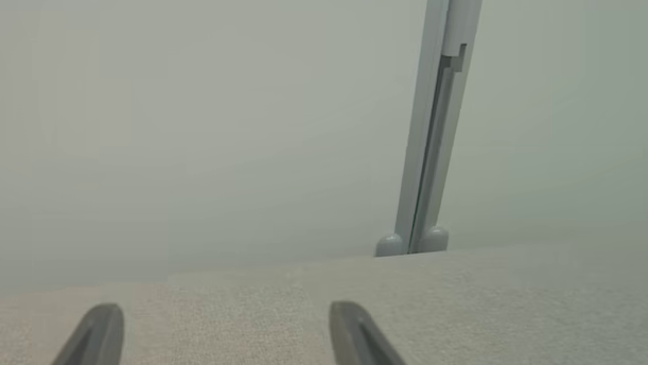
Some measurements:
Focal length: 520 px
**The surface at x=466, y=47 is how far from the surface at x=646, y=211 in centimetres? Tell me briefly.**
Around 44.2 centimetres.

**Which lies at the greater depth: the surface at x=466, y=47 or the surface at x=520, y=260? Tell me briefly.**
Probably the surface at x=466, y=47.

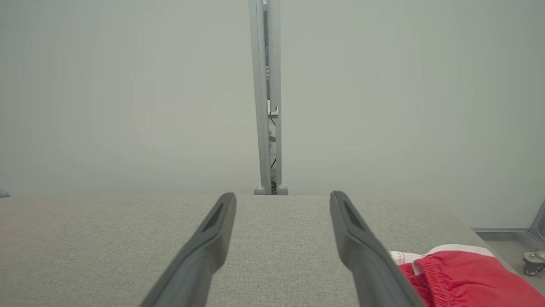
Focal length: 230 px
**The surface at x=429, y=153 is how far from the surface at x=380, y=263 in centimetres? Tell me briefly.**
Around 78.8 centimetres.

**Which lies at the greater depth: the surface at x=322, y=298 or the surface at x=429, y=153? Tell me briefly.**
Probably the surface at x=429, y=153.

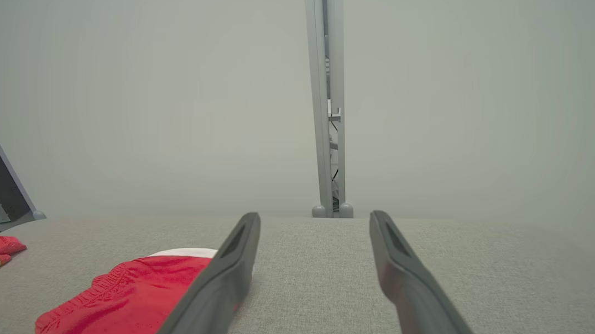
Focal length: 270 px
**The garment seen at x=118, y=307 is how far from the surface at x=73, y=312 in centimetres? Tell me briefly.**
Around 3.9 centimetres.

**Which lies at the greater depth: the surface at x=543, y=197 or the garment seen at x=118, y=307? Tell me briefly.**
Probably the surface at x=543, y=197.

